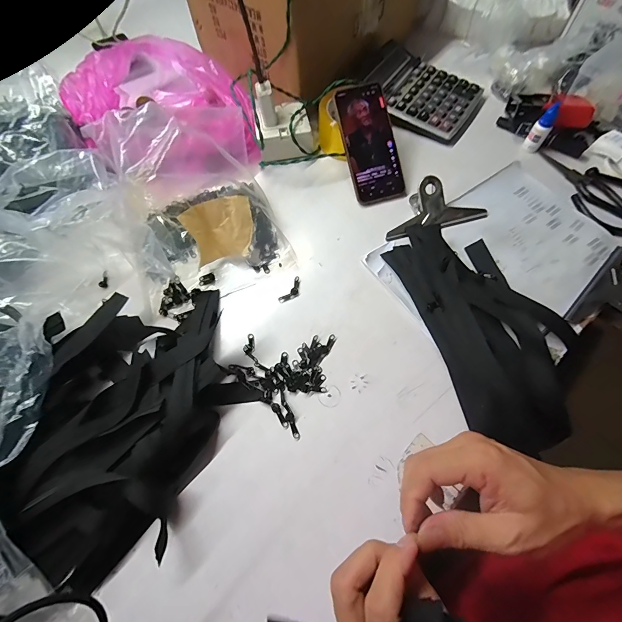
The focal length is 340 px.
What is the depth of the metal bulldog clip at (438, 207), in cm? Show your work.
Edge pixels: (385, 239), (487, 213)
Physical size ≈ 14.7 cm
Size in the image = √((487 - 385)² + (239 - 213)²) = 105 px
Depth = focal length · physical size / size in the image = 340 · 14.7 / 105 = 47.6 cm
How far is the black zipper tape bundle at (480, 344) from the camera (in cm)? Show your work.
Edge pixels: (422, 225), (539, 457)
Physical size ≈ 31.1 cm
Size in the image = √((539 - 422)² + (457 - 225)²) = 260 px
Depth = focal length · physical size / size in the image = 340 · 31.1 / 260 = 40.7 cm
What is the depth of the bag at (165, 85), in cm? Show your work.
Edge pixels: (59, 83), (251, 128)
Physical size ≈ 31.7 cm
Size in the image = √((251 - 59)² + (128 - 83)²) = 197 px
Depth = focal length · physical size / size in the image = 340 · 31.7 / 197 = 54.7 cm
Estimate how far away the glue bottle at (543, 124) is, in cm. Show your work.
Edge pixels: (559, 102), (527, 151)
Physical size ≈ 9.0 cm
Size in the image = √((559 - 527)² + (151 - 102)²) = 59 px
Depth = focal length · physical size / size in the image = 340 · 9.0 / 59 = 51.9 cm
